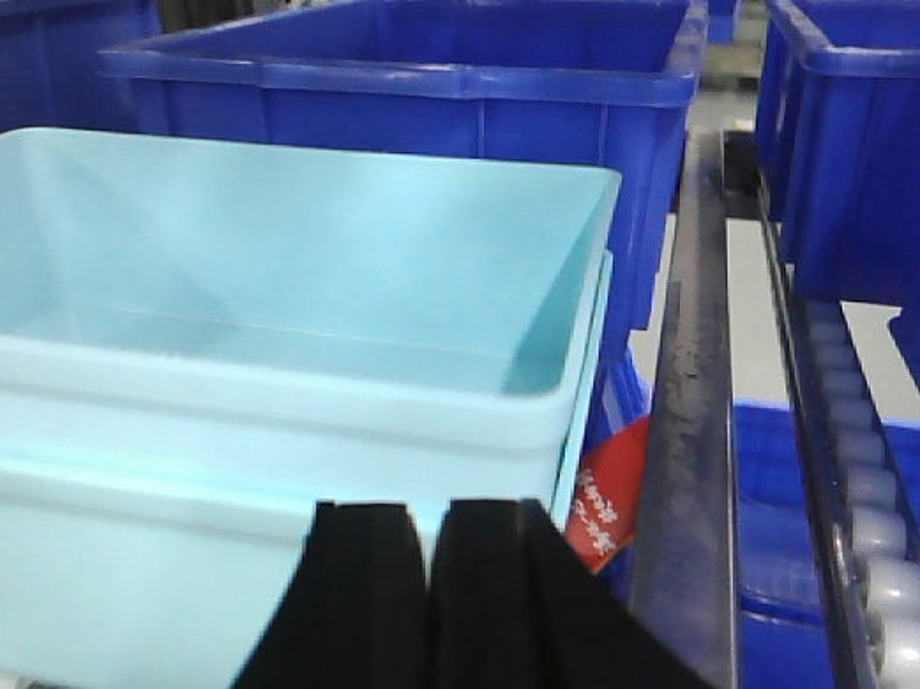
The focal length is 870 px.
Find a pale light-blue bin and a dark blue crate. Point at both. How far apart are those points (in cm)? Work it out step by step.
Pale light-blue bin: pixel (188, 295), depth ~ 47.9 cm
Dark blue crate: pixel (255, 87), depth ~ 49.4 cm
Offset in the image plane ~ 12.3 cm
Depth offset = 49.4 - 47.9 = 1.5 cm
Straight-line distance = sqrt(offset in the image plane**2 + depth offset**2) = sqrt(12.3**2 + 1.5**2) = 12.4 cm
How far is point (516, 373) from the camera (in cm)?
48.1
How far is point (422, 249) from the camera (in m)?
0.434
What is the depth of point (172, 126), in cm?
51.7
